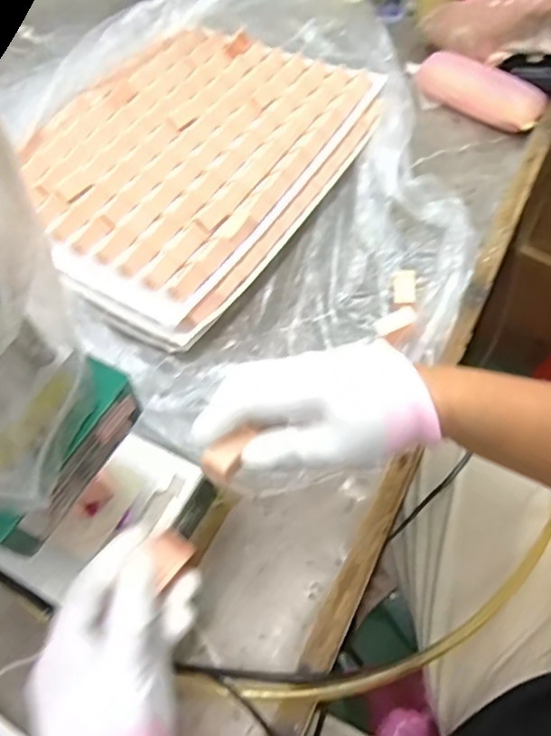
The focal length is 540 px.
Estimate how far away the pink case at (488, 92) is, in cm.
64.5
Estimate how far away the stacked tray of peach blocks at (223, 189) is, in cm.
57.8
